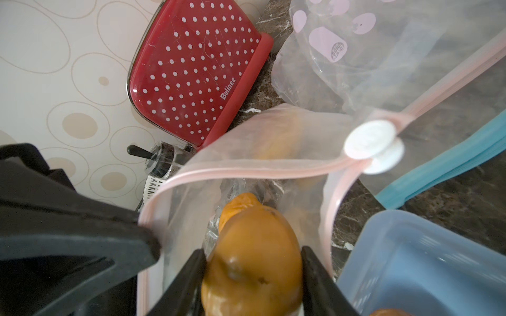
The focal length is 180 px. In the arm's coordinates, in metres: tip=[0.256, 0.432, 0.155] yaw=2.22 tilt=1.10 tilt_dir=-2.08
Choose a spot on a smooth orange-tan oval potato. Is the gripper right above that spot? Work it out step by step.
Smooth orange-tan oval potato: at (254, 273)
Going straight down, the gripper lands at: (253, 257)
Error right in the picture: about 0.016 m
Error up in the picture: about -0.006 m
Picture right, in the arm's axes = (cos(yaw), sin(yaw)) = (cos(2.22), sin(2.22)) = (-0.605, 0.797)
Picture up, in the arm's axes = (-sin(yaw), cos(yaw)) = (-0.797, -0.605)
Move = error right * picture right + error up * picture up = 0.016 * (-0.605, 0.797) + (-0.006) * (-0.797, -0.605) = (-0.005, 0.016) m
Goal = tip + move = (0.256, 0.432) + (-0.005, 0.016) = (0.251, 0.448) m
Length of the move = sqrt((-0.005)^2 + 0.016^2) = 0.017 m
Lined up (within 0.02 m)? 0.017 < 0.02, so yes
